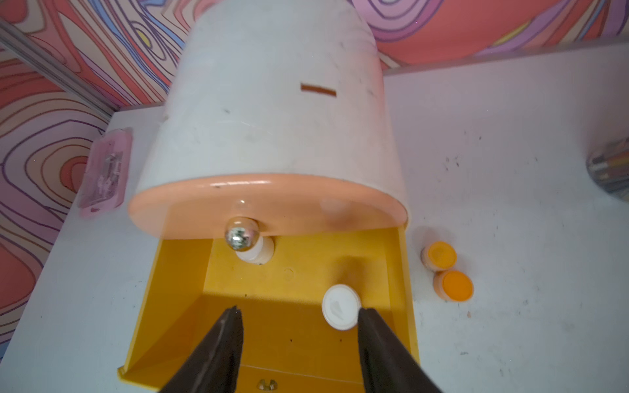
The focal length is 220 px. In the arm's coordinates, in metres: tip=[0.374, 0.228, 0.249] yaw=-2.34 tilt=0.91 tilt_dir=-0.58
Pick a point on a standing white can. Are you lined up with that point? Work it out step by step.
Standing white can: pixel (341, 308)
Where the gripper would land if it went straight down: (334, 312)
Error right in the image ≈ 0.006 m
Error up in the image ≈ 0.003 m
Image right, in the arm's axes = (cos(yaw), sin(yaw)) = (cos(-2.34), sin(-2.34)) = (-0.696, -0.718)
Image up, in the arm's axes = (-sin(yaw), cos(yaw)) = (0.718, -0.696)
Move = error right × image right + error up × image up = 0.006 × (-0.696, -0.718) + 0.003 × (0.718, -0.696) = (-0.002, -0.006) m
Target = tip + move = (0.374, 0.228) + (-0.002, -0.006) = (0.372, 0.222) m
Length of the move = √((-0.002)² + (-0.006)²) = 0.006 m
Lined up (within 0.02 m)? 0.006 < 0.02, so yes
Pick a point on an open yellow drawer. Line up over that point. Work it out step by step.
Open yellow drawer: pixel (406, 289)
Where the gripper would land if it went straight down: (334, 312)
Error right in the image ≈ 0.056 m
Error up in the image ≈ 0.015 m
Image right, in the arm's axes = (cos(yaw), sin(yaw)) = (cos(-2.34), sin(-2.34)) = (-0.696, -0.718)
Image up, in the arm's axes = (-sin(yaw), cos(yaw)) = (0.718, -0.696)
Move = error right × image right + error up × image up = 0.056 × (-0.696, -0.718) + 0.015 × (0.718, -0.696) = (-0.028, -0.051) m
Target = tip + move = (0.374, 0.228) + (-0.028, -0.051) = (0.346, 0.177) m
Length of the move = √((-0.028)² + (-0.051)²) = 0.058 m
Lined up already (within 0.02 m)? 0.058 ≥ 0.02, so no
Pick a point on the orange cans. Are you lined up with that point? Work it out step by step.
Orange cans: pixel (453, 286)
Where the gripper would land if it went straight down: (334, 312)
Error right in the image ≈ 0.131 m
Error up in the image ≈ 0.025 m
Image right, in the arm's axes = (cos(yaw), sin(yaw)) = (cos(-2.34), sin(-2.34)) = (-0.696, -0.718)
Image up, in the arm's axes = (-sin(yaw), cos(yaw)) = (0.718, -0.696)
Move = error right × image right + error up × image up = 0.131 × (-0.696, -0.718) + 0.025 × (0.718, -0.696) = (-0.073, -0.111) m
Target = tip + move = (0.374, 0.228) + (-0.073, -0.111) = (0.301, 0.117) m
Length of the move = √((-0.073)² + (-0.111)²) = 0.133 m
Lined up (within 0.02 m)? 0.133 ≥ 0.02, so no
